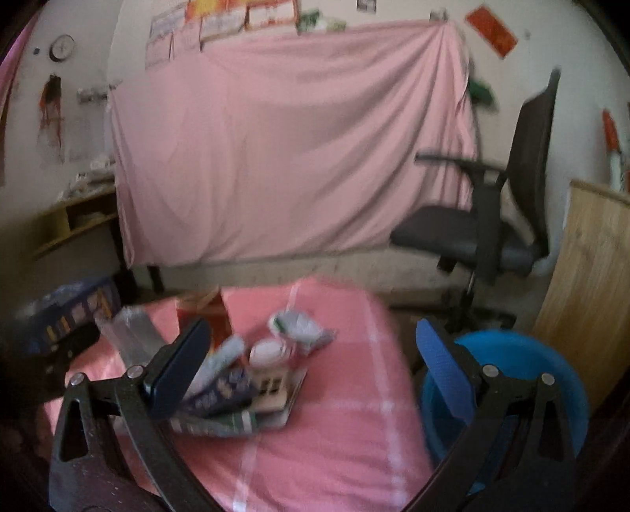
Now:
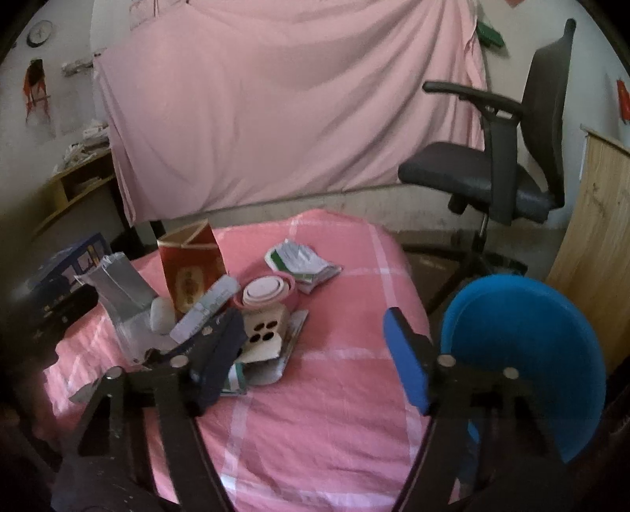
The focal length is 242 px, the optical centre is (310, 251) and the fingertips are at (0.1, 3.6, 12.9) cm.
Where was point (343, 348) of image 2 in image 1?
[337, 400]
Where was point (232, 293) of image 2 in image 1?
[240, 352]
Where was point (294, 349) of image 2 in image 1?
[296, 401]
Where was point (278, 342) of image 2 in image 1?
[284, 396]
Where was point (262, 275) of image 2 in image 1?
[265, 337]
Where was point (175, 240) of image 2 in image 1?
[191, 306]
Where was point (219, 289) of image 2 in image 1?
[229, 348]
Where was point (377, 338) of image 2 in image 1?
[366, 392]
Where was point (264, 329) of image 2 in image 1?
[270, 384]
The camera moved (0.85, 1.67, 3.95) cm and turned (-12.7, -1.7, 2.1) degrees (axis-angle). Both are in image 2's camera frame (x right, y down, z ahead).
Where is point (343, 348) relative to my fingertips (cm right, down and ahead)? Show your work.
Same point in image 1: (337, 400)
Lens distortion: too large to triangulate
Depth ≈ 16.2 cm
Right of the camera ≈ 2.3 cm
Down from the camera ≈ 6.9 cm
From the fingertips = (right, down, depth) - fingertips = (2.3, 6.9, 16.2) - (0.1, 3.6, 12.9) = (2.2, 3.3, 3.3) cm
Is that point where the fingertips would close? no
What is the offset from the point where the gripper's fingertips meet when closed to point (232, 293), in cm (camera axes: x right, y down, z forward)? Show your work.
Same point in image 1: (240, 352)
Lens distortion: too large to triangulate
Depth ≈ 21.1 cm
Right of the camera ≈ -7.1 cm
Down from the camera ≈ 3.9 cm
From the fingertips = (right, down, depth) - fingertips = (-7.1, 3.9, 21.1) - (0.1, 3.6, 12.9) = (-7.2, 0.3, 8.2) cm
Is that point where the fingertips would close? no
